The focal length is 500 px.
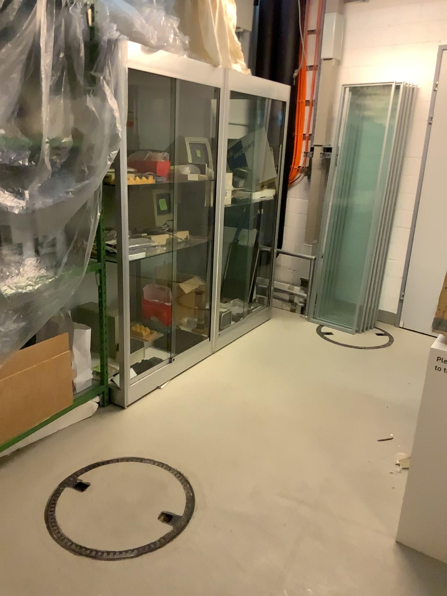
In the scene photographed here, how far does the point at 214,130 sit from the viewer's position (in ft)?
11.8

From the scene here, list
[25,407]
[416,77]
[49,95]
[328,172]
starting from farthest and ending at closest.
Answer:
[328,172], [416,77], [25,407], [49,95]

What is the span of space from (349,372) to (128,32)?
258 centimetres

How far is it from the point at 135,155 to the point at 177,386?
4.87ft

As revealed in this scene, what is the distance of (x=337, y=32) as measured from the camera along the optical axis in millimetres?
4465

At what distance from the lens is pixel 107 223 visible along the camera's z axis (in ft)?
8.62

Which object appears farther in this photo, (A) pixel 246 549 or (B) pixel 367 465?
(B) pixel 367 465

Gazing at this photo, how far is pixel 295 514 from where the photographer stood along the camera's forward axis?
2.17 meters

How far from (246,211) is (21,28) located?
8.41 ft

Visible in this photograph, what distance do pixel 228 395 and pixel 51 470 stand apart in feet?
3.89

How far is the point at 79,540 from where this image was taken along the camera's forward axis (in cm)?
198

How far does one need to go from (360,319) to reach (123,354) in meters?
2.34

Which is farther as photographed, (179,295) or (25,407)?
(179,295)

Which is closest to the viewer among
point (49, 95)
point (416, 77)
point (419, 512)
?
point (419, 512)

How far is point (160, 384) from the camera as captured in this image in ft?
10.7

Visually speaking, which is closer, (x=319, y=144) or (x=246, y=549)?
(x=246, y=549)

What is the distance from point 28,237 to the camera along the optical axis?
2258 mm

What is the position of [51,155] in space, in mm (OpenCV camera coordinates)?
(-785, -620, 2268)

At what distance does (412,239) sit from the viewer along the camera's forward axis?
4.33m

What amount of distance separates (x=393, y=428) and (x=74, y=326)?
1913mm

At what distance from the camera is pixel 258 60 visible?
455 centimetres

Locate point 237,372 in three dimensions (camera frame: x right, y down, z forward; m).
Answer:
(0.11, 0.57, 3.49)

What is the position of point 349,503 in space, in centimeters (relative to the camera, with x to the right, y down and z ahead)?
(57, 96, 225)
